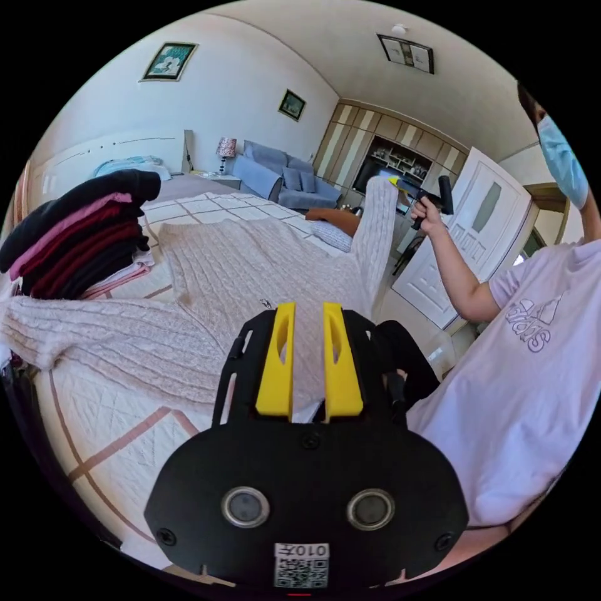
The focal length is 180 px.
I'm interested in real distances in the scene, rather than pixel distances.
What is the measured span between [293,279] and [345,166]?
14.364 ft

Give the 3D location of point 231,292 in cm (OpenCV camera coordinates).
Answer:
(-14.9, -3.0, 35.7)

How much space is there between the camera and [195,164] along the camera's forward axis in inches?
63.98

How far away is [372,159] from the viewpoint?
315.2 centimetres

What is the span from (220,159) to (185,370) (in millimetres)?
2920

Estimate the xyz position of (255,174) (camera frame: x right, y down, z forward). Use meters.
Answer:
(-0.622, -1.755, 1.897)

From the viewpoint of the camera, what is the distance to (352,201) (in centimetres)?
361.3

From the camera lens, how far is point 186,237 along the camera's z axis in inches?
18.46

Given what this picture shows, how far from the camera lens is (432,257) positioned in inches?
73.42

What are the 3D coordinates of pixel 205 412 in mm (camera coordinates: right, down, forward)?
(-134, 147, 197)

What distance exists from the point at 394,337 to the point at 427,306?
214.7cm

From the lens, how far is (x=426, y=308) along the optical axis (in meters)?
2.150

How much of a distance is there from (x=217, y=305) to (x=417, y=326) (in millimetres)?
2322

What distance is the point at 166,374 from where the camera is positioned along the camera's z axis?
0.652 feet

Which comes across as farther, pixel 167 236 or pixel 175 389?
pixel 167 236

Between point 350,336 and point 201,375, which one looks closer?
point 350,336

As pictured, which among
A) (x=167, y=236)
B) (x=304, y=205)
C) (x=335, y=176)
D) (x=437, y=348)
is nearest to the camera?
(x=167, y=236)

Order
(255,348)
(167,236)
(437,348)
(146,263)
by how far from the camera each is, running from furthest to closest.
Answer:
(437,348) > (167,236) > (146,263) > (255,348)

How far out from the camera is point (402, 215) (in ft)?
10.570

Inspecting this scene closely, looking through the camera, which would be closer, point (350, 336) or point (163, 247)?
point (350, 336)

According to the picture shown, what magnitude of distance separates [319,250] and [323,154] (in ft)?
14.443

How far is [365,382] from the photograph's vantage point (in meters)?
0.070

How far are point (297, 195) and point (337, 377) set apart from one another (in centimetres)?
293.5
